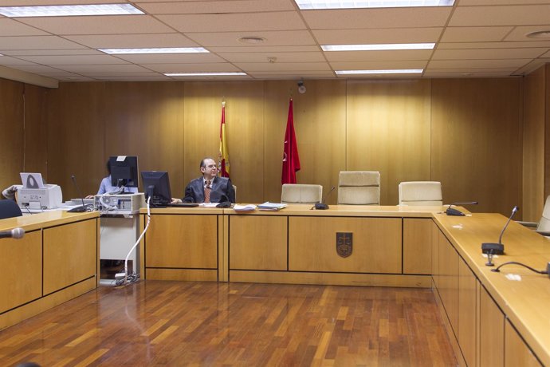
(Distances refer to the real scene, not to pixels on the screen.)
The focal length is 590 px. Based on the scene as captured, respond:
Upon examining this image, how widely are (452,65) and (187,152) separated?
14.1 ft

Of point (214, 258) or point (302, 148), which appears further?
point (302, 148)

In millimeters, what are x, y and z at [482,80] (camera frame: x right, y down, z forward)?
(3094, -1538, 8859)

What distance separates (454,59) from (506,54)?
0.61 metres

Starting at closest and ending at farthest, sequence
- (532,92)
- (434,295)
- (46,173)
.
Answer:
(434,295) → (532,92) → (46,173)

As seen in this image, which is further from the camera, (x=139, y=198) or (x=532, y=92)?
(x=532, y=92)

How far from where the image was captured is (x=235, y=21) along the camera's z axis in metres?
5.33

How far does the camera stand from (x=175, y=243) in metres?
6.32

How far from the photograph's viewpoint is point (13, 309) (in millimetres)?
4609

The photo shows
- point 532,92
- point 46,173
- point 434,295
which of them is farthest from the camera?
point 46,173

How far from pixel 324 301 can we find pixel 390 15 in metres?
2.60

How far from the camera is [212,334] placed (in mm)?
4375

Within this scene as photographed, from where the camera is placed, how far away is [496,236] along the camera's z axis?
13.3 ft

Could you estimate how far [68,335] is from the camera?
4.37 metres

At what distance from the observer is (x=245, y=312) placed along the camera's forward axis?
5.04m

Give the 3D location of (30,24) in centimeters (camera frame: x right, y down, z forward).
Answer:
(-229, -149, 556)

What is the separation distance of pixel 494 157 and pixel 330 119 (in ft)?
8.28

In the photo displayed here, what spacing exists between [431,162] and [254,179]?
9.08ft

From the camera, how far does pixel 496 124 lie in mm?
8852

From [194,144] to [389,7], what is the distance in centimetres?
529

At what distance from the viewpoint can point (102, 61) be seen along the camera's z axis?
25.1 feet

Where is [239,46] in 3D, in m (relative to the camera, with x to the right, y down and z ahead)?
(-0.39, -1.50, 6.52)

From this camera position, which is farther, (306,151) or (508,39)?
(306,151)
